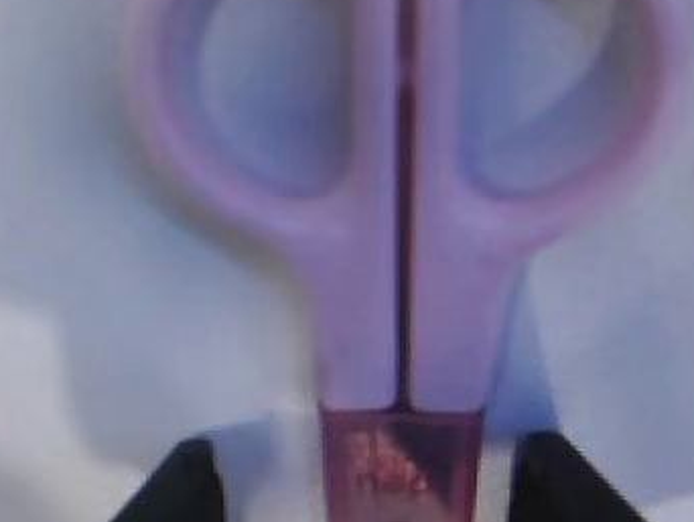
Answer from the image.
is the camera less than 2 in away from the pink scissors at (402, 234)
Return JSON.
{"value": false}
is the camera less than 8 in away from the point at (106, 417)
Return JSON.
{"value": true}
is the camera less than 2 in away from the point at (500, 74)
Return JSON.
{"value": false}
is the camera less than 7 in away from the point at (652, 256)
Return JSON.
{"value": true}
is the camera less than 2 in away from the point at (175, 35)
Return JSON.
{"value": false}
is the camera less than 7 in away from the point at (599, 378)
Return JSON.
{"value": true}
